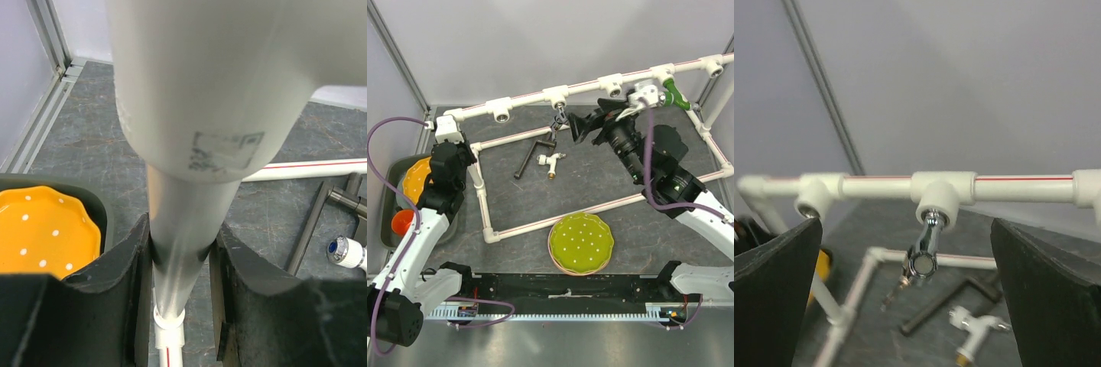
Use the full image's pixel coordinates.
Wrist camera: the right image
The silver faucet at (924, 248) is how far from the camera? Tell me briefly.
0.248 m or so.
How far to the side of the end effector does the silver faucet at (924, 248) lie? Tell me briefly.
Approximately 0.015 m right.
